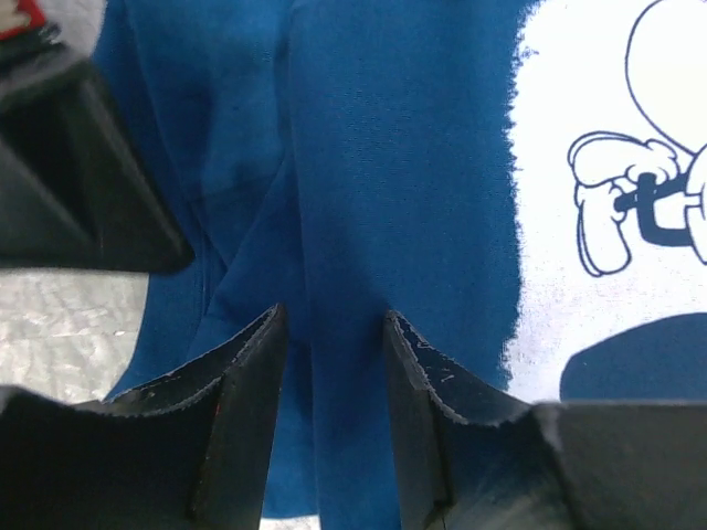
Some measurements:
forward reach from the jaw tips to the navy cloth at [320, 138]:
5.0 cm
